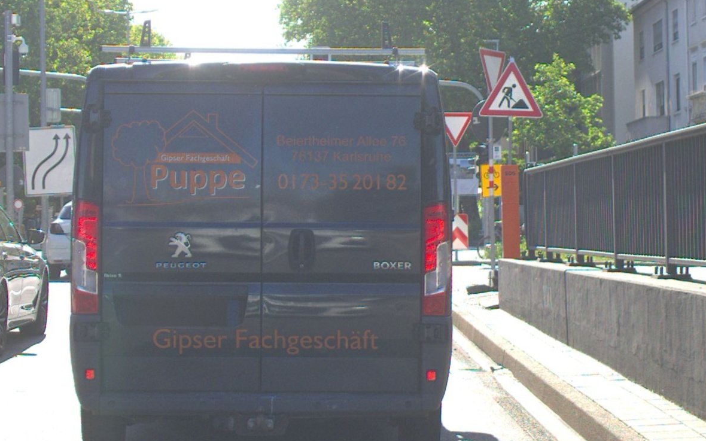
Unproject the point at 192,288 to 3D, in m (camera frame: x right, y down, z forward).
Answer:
(-0.82, 0.35, 10.50)

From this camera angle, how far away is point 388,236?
34.4 feet

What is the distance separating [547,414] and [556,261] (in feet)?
25.3

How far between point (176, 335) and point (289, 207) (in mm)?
863

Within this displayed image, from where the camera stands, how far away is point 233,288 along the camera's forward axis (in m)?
10.4

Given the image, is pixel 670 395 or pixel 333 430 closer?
pixel 333 430

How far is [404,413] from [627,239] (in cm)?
711

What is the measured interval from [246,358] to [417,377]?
2.88ft

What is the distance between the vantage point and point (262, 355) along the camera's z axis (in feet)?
34.3

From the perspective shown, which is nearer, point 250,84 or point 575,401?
point 250,84

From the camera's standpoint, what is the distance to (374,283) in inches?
411

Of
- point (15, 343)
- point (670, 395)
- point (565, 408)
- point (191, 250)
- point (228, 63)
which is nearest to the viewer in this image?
point (191, 250)

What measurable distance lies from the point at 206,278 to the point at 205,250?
0.47 ft

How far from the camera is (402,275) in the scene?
412 inches

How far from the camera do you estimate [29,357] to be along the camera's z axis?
18.3 meters

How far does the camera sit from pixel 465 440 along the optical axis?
12.3 m

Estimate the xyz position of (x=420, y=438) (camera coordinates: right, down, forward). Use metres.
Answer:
(0.37, 1.18, 11.14)

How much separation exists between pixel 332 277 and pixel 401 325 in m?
0.43

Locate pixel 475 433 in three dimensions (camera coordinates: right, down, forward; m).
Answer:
(0.76, 1.31, 12.71)

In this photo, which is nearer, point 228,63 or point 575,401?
point 228,63

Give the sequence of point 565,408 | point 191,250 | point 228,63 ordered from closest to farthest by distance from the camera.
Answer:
1. point 191,250
2. point 228,63
3. point 565,408

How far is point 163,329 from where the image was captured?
1048cm

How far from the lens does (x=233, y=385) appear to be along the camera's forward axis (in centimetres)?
1050
